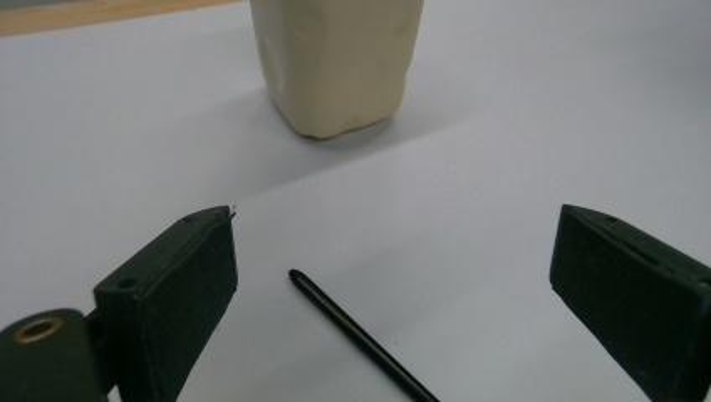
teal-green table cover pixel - No teal-green table cover visible.
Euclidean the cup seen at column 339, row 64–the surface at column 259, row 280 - 4.7 in.
